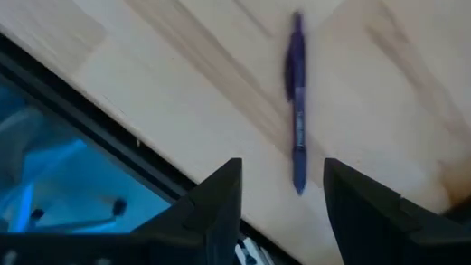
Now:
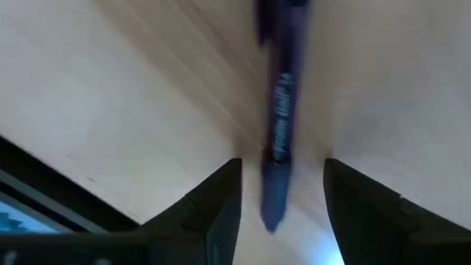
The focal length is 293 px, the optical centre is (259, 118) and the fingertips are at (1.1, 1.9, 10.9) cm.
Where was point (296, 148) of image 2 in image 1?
[307, 144]
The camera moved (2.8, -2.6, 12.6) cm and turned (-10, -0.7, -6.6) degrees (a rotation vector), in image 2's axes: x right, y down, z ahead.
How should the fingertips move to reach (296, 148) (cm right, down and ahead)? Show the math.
Match in image 1: (307, 144)
Lens distortion: small
Corrected for the turn = (307, 144) rotated by (10, 0.7, 6.6) degrees = (310, 98)
Shift in y = 98 - 148 = -50 px
Pixels from centre = 98 - 118 = -20 px
Depth = (focal length * move down - pixels from centre * move ahead) / shift = (293 * (-2.6) - (-20) * 12.6) / (-50) = (-761.8 - (-252)) / (-50) = -509.8 / (-50) = 10.2 cm
Right of the camera = (x - centre x) * depth / focal length = (296 - 259) * 10.2 / 293 = 1.3 cm
Down from the camera = (y - centre y) * depth / focal length = (148 - 118) * 10.2 / 293 = 1.0 cm
Offset = (right, down, depth) - fingertips = (1.3, 1.0, 10.2) - (1.1, 1.9, 10.9) = (0.2, -0.9, -0.7) cm
Would closing now pinch that exact spot? yes
